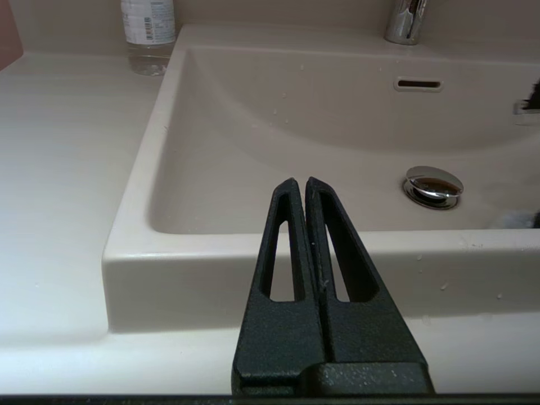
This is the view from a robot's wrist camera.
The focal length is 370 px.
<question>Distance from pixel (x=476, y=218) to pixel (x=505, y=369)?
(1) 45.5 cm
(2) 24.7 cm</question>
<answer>2</answer>
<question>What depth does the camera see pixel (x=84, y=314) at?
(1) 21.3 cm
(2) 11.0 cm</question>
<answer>1</answer>
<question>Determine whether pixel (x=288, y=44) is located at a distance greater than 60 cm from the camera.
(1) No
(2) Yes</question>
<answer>1</answer>
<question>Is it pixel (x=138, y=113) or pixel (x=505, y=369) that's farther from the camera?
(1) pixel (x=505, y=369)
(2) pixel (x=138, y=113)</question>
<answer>2</answer>
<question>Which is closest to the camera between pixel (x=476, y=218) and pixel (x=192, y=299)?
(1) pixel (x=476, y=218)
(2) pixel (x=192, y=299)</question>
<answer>2</answer>
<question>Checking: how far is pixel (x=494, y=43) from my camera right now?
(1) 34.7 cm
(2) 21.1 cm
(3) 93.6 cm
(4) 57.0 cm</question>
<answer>4</answer>
